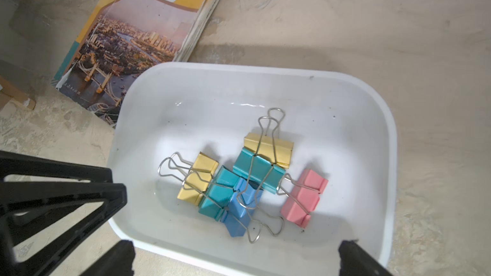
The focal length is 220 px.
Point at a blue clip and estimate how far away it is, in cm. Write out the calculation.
Pixel: (266, 170)
Edges: (237, 158), (279, 182)
Apparent size = sqrt((279 - 237)^2 + (182 - 158)^2) = 48 px
Physical size ≈ 4.9 cm
Depth = focal length * physical size / apparent size = 220 * 4.9 / 48 = 22.5 cm
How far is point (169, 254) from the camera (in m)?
0.184
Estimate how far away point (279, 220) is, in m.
0.231
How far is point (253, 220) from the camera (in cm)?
23.3
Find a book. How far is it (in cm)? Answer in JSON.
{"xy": [144, 26], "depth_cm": 30.2}
